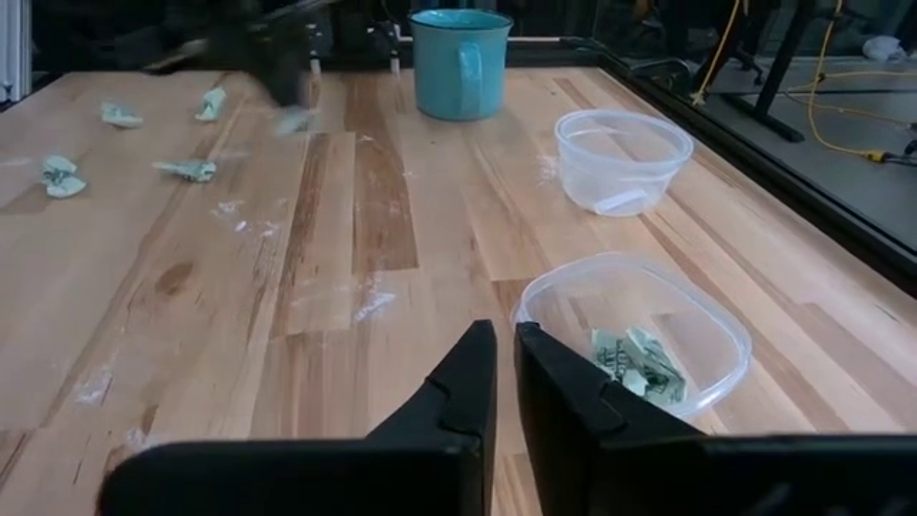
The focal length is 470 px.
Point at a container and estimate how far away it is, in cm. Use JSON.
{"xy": [603, 136], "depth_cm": 40.3}
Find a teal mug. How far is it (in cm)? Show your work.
Location: (460, 35)
Edges: (414, 64), (505, 64)
Apparent size = 505 - 414 = 91 px
True size ≈ 9.6 cm
Distance = focal length × true size / apparent size = 470 × 9.6 / 91 = 49.6 cm
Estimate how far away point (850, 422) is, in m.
0.227
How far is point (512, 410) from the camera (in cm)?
22.4
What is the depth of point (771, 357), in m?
0.259
